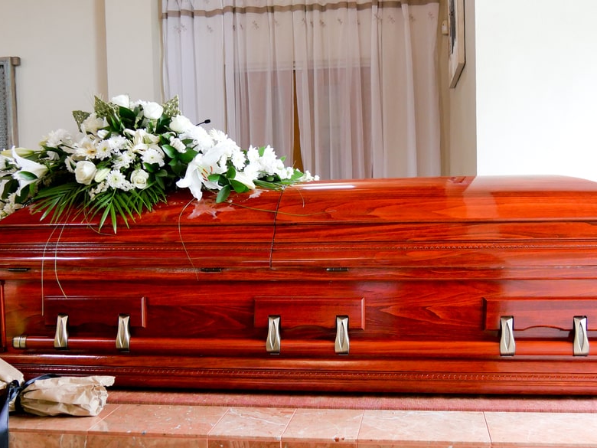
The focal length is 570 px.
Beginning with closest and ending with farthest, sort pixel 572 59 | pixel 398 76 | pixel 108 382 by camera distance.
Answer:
pixel 108 382, pixel 572 59, pixel 398 76

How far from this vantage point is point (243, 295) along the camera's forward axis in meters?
1.33

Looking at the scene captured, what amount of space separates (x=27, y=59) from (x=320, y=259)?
4613mm

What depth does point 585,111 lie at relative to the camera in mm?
2470

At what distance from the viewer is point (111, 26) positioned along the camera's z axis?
467 cm

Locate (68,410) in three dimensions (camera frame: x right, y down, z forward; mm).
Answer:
(-493, 399, 1236)

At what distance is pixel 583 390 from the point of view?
122 centimetres

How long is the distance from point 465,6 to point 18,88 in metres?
3.87

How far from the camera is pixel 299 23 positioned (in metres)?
4.60

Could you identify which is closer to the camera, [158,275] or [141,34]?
[158,275]

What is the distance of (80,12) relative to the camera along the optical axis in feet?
16.0

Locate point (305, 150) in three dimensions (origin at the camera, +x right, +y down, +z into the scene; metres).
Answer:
(0.06, -0.60, 4.66)

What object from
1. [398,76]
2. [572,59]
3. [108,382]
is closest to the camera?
[108,382]

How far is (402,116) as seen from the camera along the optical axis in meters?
4.52

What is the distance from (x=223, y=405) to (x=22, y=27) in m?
4.75

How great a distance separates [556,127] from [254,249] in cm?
180

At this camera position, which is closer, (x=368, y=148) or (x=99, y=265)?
(x=99, y=265)

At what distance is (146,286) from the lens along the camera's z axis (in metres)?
1.37

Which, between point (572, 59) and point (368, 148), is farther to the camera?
point (368, 148)

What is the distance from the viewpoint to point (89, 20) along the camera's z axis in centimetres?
487

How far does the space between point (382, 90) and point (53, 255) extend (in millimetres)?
3580

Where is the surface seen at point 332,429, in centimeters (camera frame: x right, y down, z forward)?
(7, 41, 113)

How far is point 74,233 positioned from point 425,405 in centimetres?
93
